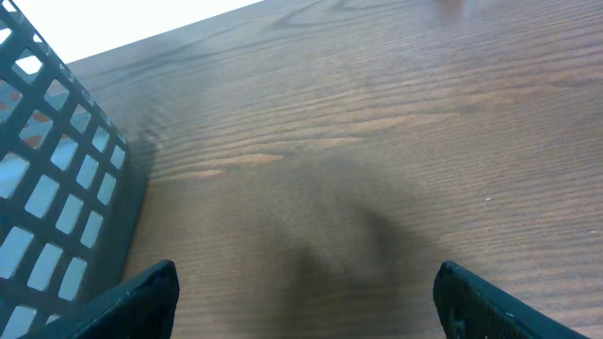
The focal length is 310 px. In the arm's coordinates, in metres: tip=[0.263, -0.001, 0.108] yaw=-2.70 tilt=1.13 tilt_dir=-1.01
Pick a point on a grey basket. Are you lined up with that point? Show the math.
Grey basket: at (72, 183)
Where the gripper would land, going straight down: below the picture
Offset right in the picture ≈ -0.171 m
Offset up in the picture ≈ 0.087 m
Picture right, in the arm's axes = (cos(yaw), sin(yaw)) = (cos(-2.70), sin(-2.70)) = (-0.904, -0.427)
Picture up, in the arm's axes = (-sin(yaw), cos(yaw)) = (0.427, -0.904)
Move = offset right × picture right + offset up × picture up = -0.171 × (-0.904, -0.427) + 0.087 × (0.427, -0.904) = (0.192, -0.006) m
New position = tip + move = (0.263, -0.001) + (0.192, -0.006) = (0.455, -0.007) m
Length of the move = √(0.192² + (-0.006)²) = 0.192 m
Lined up (within 0.02 m)? 0.192 ≥ 0.02, so no
